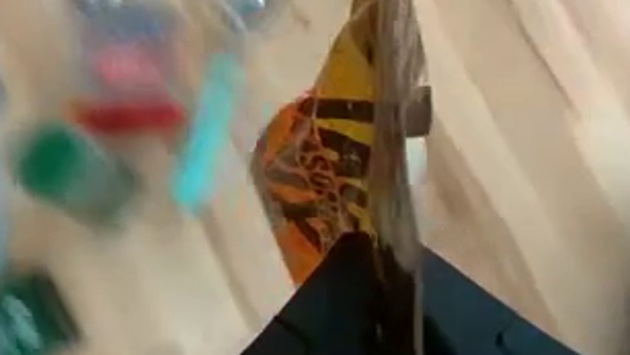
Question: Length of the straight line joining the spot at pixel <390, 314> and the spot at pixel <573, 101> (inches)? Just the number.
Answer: 17.3

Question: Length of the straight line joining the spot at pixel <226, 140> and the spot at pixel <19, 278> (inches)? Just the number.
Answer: 6.4

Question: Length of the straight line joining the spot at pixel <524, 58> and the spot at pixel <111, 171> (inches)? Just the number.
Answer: 11.8

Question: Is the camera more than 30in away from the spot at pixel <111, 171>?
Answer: no

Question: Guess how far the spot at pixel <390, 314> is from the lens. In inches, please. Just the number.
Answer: 3.4

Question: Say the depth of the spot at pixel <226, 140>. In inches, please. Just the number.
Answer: 18.8

